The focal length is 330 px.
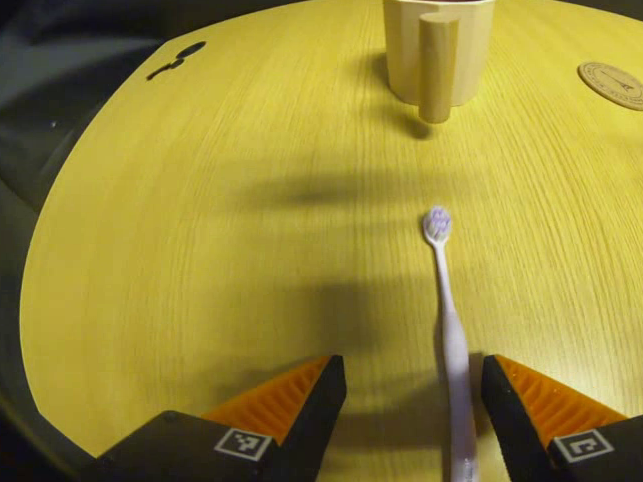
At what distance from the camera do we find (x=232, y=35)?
377mm

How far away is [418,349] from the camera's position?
0.141m

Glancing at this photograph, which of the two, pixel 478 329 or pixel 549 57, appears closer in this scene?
pixel 478 329

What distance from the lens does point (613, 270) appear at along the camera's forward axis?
0.125 m

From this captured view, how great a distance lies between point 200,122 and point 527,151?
277mm

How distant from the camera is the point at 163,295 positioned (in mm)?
190

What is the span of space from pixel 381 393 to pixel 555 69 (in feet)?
1.131

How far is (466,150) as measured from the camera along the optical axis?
186 millimetres

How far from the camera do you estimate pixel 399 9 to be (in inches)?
5.80

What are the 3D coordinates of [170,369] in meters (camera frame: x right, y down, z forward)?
(-0.099, 0.086, 0.166)

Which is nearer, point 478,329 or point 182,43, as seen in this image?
point 478,329

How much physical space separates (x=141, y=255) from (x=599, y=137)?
0.361 meters

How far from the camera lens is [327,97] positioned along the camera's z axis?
24.2 cm

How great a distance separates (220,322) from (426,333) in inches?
4.44

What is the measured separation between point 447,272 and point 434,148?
0.097 meters

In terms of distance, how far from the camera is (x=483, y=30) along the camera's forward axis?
0.490 feet

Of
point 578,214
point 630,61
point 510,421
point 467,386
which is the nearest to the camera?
point 510,421

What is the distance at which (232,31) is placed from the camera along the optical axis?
38.8cm

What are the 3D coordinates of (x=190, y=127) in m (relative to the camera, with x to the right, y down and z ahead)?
(-0.131, -0.115, 0.269)

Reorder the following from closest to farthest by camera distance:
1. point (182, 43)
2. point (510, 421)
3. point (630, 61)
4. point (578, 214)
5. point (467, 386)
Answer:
point (510, 421), point (467, 386), point (578, 214), point (630, 61), point (182, 43)

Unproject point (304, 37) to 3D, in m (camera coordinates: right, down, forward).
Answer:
(-0.041, -0.272, 0.315)

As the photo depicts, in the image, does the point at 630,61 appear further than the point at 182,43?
No

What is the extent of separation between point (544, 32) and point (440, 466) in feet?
1.615
